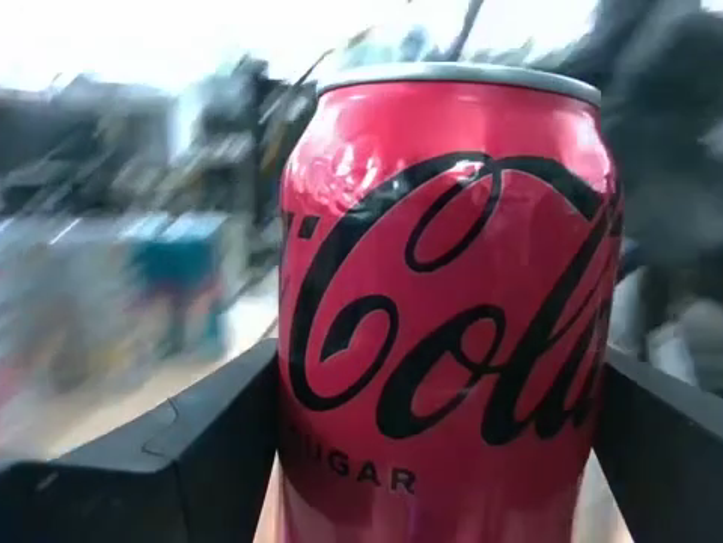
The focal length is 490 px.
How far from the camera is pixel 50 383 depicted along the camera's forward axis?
450 millimetres

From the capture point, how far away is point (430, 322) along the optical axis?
0.073 m

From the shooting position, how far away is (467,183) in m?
0.070

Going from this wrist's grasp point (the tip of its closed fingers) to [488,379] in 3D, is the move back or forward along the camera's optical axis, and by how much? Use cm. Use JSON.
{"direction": "back", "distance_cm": 3.5}

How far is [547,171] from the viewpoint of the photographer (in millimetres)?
71

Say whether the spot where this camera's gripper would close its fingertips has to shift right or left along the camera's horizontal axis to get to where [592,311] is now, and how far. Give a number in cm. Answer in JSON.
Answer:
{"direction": "right", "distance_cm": 2.2}

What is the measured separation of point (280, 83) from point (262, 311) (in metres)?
0.706

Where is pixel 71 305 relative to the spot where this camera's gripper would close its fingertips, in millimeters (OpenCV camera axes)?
(-262, 9, 318)

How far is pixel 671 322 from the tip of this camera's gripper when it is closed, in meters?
0.686

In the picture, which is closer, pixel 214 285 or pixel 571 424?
pixel 571 424

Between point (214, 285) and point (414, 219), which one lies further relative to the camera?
point (214, 285)

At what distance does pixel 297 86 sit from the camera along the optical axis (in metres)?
1.165

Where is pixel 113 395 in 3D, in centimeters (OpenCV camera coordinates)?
(-21.8, 11.0, 44.0)

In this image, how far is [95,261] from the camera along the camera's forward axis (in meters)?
0.411

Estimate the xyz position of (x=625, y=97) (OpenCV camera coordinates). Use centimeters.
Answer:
(15.8, -10.4, 28.1)

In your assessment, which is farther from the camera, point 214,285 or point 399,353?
point 214,285

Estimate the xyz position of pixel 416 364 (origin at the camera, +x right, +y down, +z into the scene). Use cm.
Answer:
(0.9, 1.4, 7.4)

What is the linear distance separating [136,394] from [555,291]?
1.469ft

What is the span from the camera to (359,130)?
0.078 meters

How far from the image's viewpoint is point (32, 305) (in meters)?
0.429

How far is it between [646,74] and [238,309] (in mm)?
527

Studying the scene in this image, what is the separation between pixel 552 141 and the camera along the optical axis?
72 mm

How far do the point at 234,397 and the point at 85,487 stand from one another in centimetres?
3.2

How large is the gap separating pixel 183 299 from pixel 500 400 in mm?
464

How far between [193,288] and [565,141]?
46.4cm
